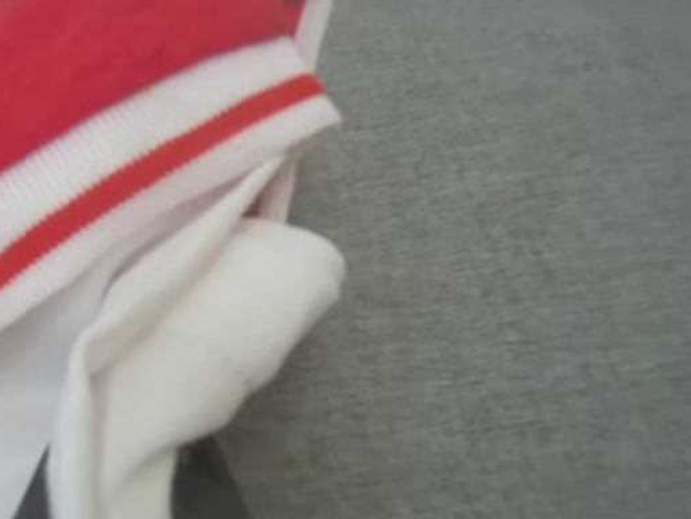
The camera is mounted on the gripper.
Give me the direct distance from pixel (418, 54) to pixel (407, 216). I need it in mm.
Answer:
About 47 millimeters.
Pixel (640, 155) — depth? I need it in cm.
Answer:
Maybe 14.7 centimeters.
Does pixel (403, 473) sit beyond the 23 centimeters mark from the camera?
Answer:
no
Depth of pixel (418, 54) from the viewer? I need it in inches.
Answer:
Somewhere near 6.4 inches.
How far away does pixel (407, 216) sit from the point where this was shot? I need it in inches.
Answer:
Close to 5.2 inches.
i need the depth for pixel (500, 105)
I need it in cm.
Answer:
Pixel (500, 105) sits about 15.3 centimeters away.
